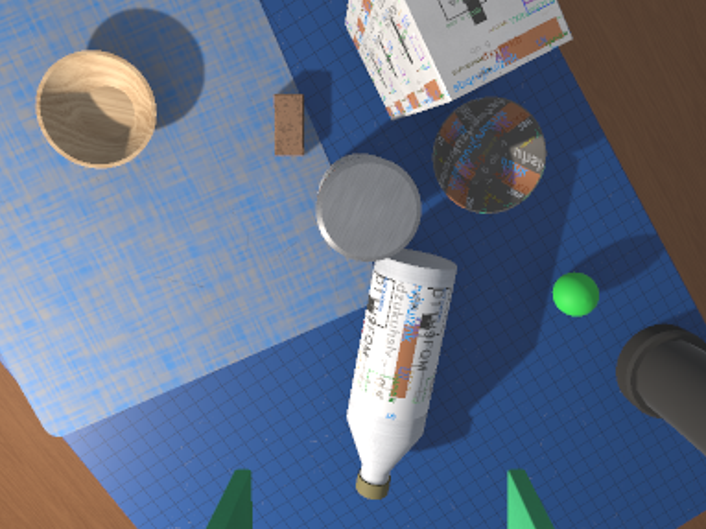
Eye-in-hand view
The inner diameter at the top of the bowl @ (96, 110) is 9 centimeters.
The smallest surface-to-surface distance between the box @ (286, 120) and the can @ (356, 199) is 2 centimeters.
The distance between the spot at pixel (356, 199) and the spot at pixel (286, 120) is 12 centimeters.
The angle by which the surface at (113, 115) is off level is 0°.
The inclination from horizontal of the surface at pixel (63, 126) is 45°.
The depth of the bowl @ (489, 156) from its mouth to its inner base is 4 centimeters.
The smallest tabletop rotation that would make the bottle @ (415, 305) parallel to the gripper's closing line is 79°.
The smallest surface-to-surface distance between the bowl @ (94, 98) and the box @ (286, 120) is 9 centimeters.
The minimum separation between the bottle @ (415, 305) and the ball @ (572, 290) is 10 centimeters.
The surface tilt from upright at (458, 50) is 90°.
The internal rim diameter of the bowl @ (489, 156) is 9 centimeters.
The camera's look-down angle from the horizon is 76°.
